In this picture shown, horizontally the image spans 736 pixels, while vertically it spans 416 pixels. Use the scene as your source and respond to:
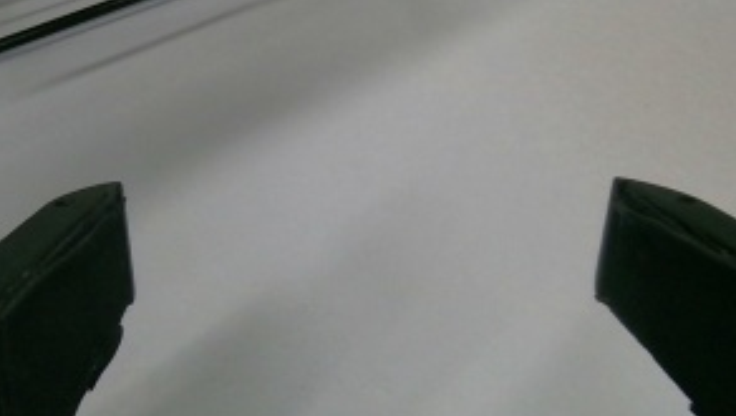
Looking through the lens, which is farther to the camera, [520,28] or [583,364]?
[520,28]

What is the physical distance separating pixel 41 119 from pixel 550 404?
6.67 inches

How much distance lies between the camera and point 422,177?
0.592ft

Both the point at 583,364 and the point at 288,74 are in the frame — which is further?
the point at 288,74

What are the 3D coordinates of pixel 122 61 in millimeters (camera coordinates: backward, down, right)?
(-183, -52, -87)

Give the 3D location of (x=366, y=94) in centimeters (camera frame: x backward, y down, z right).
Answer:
(-19.7, -4.1, -0.1)

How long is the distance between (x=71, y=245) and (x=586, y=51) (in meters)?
0.22

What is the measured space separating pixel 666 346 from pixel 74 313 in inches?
3.29

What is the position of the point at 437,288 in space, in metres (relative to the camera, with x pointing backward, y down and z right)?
(-0.159, 0.022, 0.019)

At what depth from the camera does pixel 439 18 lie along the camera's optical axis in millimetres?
230

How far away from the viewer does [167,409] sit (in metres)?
0.13

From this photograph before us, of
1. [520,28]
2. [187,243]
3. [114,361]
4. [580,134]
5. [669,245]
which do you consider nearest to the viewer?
[669,245]

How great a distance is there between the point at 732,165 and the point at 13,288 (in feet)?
0.76

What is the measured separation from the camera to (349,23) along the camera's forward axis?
0.22 metres

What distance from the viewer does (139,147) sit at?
0.541ft

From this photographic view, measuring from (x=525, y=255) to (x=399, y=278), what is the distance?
0.134 feet

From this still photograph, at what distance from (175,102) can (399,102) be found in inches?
3.10

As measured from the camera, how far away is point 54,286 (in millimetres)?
66

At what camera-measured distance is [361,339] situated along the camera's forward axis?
14.6 centimetres

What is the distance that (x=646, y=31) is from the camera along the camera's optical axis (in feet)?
0.83

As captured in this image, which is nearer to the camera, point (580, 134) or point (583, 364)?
point (583, 364)

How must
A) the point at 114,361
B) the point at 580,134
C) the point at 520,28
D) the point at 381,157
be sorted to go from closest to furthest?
the point at 114,361 → the point at 381,157 → the point at 580,134 → the point at 520,28

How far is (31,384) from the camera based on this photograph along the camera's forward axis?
0.205 ft
